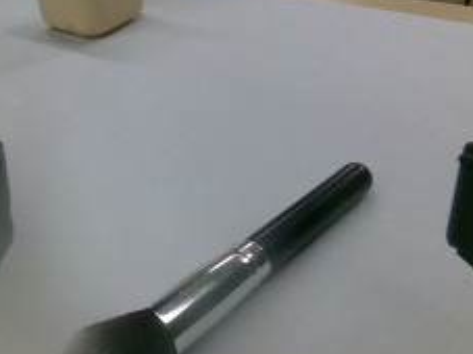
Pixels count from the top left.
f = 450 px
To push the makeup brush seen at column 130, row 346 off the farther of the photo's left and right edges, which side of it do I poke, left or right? Left
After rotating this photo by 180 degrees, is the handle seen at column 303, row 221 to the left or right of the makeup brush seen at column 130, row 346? Left
